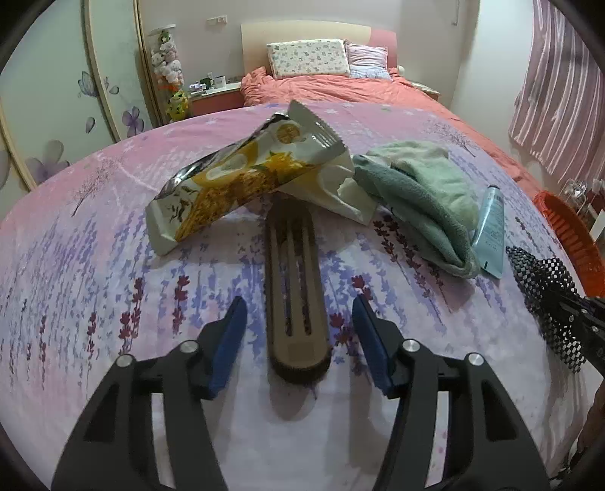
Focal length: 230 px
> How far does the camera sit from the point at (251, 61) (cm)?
Looks like 141 cm.
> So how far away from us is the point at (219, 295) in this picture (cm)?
Around 13 cm.
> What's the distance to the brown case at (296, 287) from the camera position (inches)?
Maybe 5 in.
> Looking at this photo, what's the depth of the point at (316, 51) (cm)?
136 cm.
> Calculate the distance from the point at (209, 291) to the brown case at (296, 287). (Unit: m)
About 0.05 m, straight-line.
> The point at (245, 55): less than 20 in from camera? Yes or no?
no
